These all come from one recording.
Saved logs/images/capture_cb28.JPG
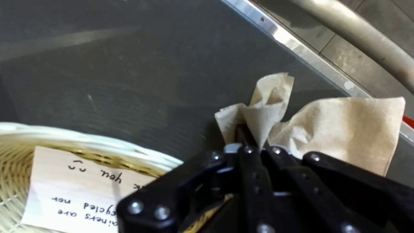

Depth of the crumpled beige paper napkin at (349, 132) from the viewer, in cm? 16.3 cm
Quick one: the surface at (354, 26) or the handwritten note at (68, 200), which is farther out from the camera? The surface at (354, 26)
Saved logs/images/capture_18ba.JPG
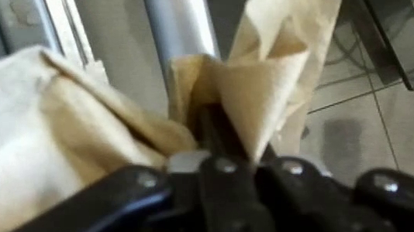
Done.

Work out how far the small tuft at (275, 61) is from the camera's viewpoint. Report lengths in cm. 13.9 cm
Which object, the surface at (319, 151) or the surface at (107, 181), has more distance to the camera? The surface at (319, 151)
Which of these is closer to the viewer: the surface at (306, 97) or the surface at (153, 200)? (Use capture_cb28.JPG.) The surface at (153, 200)
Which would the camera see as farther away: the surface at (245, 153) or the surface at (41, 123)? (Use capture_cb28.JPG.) The surface at (41, 123)
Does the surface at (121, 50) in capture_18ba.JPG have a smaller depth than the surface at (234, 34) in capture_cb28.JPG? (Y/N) N
